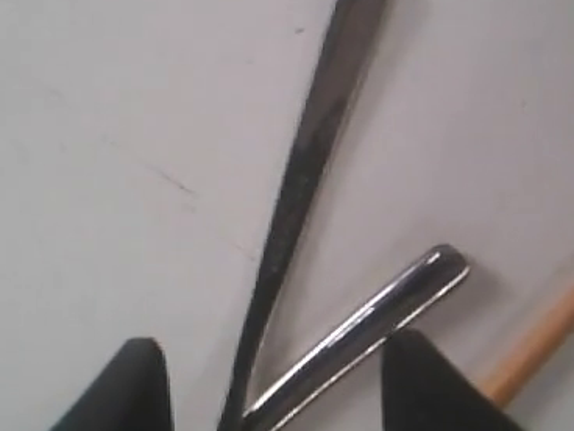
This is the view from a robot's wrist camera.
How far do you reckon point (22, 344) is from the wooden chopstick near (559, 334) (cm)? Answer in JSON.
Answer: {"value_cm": 11.8}
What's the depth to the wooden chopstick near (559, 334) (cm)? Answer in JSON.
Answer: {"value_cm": 17.4}
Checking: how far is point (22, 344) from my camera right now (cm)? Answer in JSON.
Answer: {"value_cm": 16.4}
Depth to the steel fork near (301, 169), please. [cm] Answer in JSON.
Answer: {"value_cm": 16.5}
